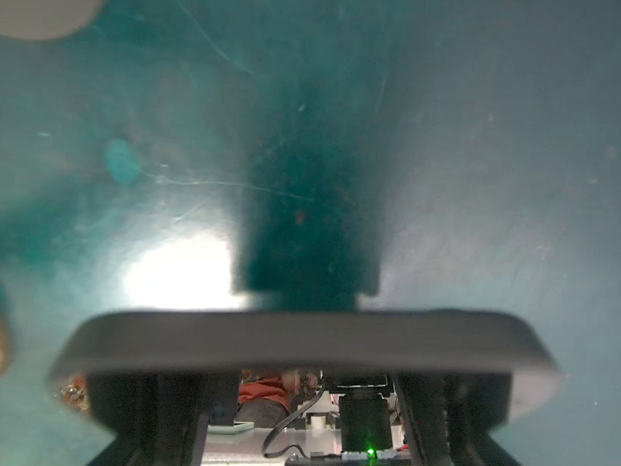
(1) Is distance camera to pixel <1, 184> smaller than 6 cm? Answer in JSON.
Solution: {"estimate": false}
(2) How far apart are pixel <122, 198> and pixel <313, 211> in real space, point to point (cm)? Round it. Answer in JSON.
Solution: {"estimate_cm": 7}
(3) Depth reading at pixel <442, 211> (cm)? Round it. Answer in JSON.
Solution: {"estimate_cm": 10}
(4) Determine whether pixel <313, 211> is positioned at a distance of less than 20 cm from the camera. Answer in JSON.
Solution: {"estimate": true}
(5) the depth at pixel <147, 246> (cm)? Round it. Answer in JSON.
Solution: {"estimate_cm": 10}
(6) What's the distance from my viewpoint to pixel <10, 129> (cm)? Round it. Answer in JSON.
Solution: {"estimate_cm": 9}
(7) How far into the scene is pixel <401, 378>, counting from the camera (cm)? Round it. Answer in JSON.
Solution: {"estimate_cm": 9}
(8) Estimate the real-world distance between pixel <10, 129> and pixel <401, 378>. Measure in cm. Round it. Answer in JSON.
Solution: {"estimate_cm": 16}
